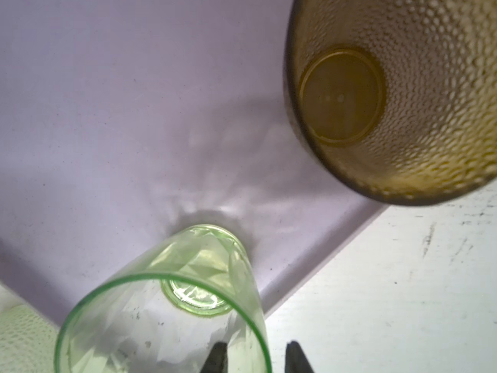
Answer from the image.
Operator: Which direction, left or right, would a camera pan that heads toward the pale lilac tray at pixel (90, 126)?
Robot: Left.
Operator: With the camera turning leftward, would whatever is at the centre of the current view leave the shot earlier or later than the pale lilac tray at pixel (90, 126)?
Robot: Earlier.
